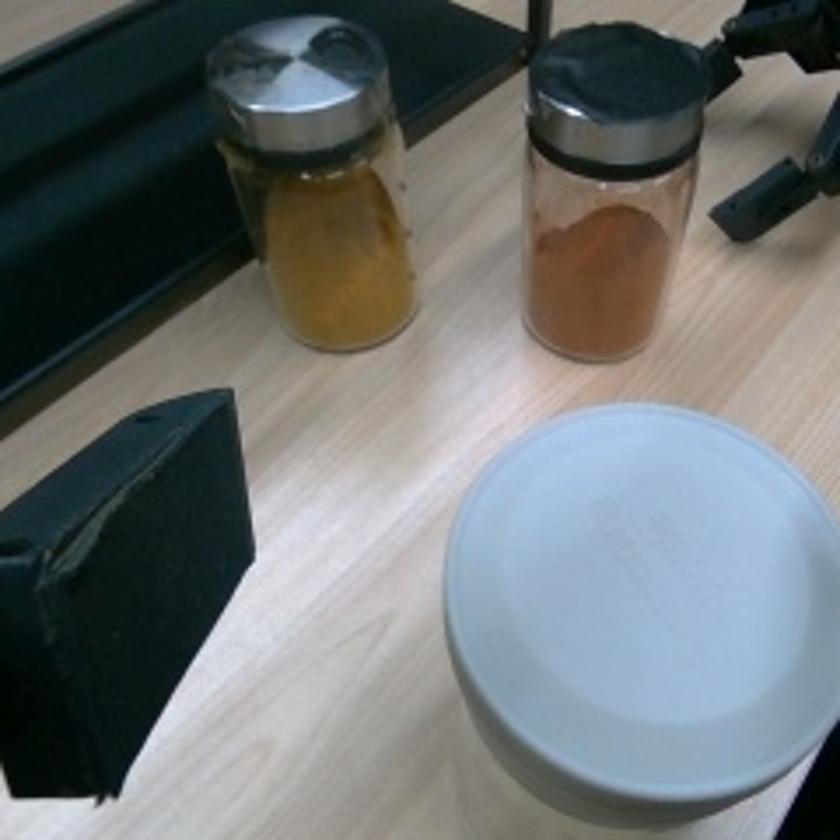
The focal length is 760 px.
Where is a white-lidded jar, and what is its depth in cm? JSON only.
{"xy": [652, 607], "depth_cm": 8.6}
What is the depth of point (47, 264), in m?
0.268
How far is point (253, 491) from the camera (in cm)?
23.0
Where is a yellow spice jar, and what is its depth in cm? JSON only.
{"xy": [316, 187], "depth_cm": 20.9}
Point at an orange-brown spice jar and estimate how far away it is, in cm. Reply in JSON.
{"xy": [610, 194], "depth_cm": 20.9}
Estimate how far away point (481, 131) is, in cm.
34.3
